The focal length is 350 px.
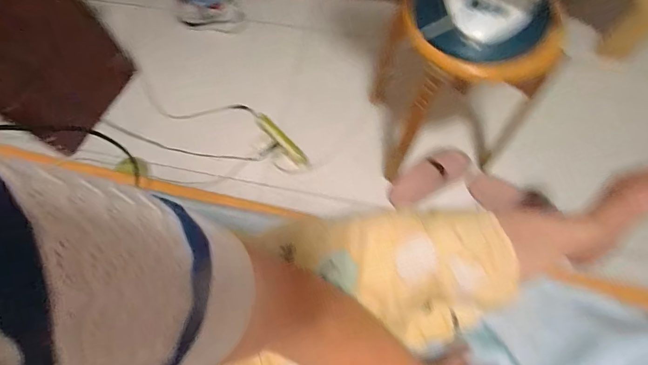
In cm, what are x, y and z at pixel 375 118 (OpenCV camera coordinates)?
(15.8, -19.6, 107.3)

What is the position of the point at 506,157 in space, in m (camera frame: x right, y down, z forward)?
(0.807, -0.110, 1.543)

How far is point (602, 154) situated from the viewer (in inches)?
51.39

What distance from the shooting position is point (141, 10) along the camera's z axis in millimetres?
1275

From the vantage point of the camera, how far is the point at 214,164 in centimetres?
103.7

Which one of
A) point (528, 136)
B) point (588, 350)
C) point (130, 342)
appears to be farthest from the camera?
point (528, 136)

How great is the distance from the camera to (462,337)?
492 mm

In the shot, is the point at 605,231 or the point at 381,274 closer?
the point at 381,274

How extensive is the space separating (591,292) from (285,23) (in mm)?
1149

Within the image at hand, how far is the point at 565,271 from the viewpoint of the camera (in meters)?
0.530

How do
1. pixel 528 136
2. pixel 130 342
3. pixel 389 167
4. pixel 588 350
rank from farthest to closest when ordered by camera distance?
pixel 528 136 > pixel 389 167 > pixel 588 350 > pixel 130 342

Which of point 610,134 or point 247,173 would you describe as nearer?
point 247,173

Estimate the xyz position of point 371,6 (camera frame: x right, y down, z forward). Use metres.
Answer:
(0.160, -0.590, 1.167)

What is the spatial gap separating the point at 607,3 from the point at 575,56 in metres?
0.182

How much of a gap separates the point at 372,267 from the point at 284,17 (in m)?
1.096

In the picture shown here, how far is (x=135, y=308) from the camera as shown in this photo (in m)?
0.159

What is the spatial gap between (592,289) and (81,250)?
2.128 feet

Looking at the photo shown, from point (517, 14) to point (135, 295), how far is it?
66.6 centimetres

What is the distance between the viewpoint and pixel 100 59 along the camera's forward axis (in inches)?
40.27

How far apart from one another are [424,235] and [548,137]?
4.244 feet

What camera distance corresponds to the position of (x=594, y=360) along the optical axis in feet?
1.571

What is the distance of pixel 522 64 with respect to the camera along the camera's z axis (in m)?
0.600
